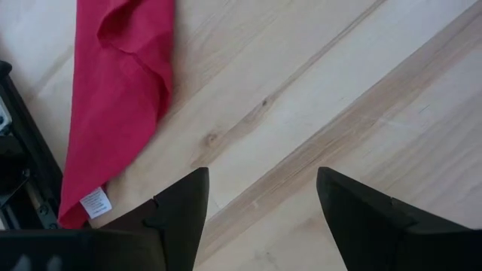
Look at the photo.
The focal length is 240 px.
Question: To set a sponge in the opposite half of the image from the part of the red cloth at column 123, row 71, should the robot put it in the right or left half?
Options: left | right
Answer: right

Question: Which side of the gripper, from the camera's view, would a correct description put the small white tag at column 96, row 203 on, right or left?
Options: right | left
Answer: left

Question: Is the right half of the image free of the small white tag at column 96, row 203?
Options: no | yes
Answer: yes

